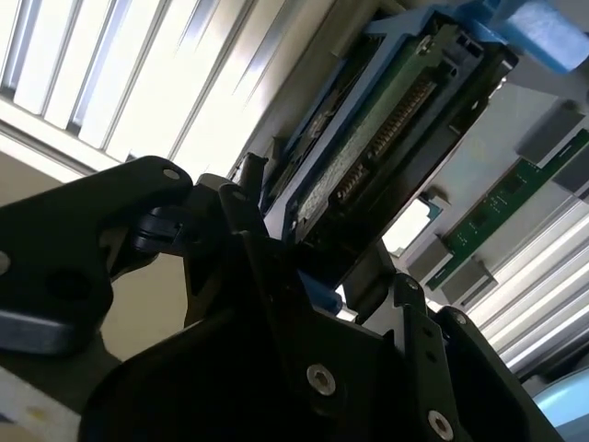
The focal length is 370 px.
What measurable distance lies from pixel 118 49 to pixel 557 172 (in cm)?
26.5

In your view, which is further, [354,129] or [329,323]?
[354,129]

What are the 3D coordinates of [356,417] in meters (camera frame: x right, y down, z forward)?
(0.012, 0.038, 0.069)

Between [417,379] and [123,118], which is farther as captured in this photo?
[123,118]

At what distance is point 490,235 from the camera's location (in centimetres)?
23.7

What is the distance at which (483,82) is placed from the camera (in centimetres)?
9.4

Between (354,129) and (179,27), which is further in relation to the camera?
(179,27)

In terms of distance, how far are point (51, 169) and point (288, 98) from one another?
170mm

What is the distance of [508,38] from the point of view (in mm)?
86

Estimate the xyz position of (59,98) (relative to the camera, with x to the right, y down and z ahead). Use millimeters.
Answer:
(-145, -75, 224)

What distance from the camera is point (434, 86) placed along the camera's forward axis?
98 mm

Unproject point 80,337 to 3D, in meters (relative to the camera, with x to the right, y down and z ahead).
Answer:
(-0.035, 0.020, 0.060)

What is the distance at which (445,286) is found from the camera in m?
0.272

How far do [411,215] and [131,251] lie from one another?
191mm

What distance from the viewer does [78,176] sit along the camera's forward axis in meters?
0.250

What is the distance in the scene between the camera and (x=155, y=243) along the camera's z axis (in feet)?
0.319

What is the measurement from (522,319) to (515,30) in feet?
0.981

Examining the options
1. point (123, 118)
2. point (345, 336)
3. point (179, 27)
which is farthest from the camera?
point (123, 118)

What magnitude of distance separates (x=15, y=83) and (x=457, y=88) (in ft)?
0.826

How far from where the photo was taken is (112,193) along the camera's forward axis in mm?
86

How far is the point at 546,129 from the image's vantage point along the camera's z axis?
215 mm

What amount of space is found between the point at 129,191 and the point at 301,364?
0.191 ft

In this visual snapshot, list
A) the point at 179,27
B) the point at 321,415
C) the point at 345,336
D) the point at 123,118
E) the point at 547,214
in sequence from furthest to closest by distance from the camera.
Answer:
the point at 547,214
the point at 123,118
the point at 179,27
the point at 345,336
the point at 321,415
